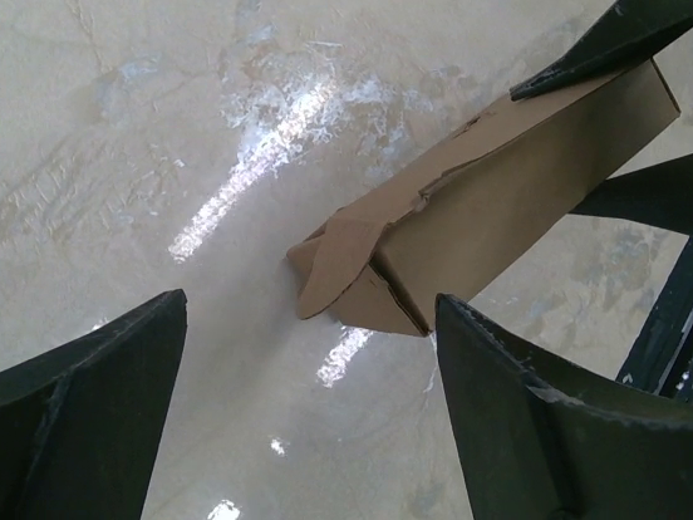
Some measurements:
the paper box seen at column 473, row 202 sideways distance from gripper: 6 cm right
